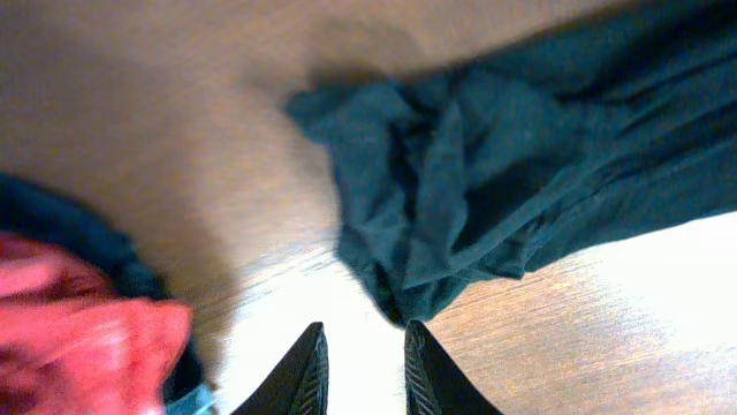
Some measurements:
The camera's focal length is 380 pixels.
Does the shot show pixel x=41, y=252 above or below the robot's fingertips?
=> In the shot, pixel x=41, y=252 is above the robot's fingertips.
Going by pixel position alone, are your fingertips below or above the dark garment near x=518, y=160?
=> The fingertips appear below the dark garment near x=518, y=160 in the 2D image.
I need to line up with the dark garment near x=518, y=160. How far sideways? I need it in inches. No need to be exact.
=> For the dark garment near x=518, y=160: 4 inches right.
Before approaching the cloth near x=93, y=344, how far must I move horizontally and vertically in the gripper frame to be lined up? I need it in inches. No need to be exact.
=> The gripper should go 7 inches left and 4 inches down.
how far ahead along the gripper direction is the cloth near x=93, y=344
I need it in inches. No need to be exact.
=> 4 inches ahead.
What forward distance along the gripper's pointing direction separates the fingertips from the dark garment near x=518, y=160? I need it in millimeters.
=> About 147 millimeters, forward only.
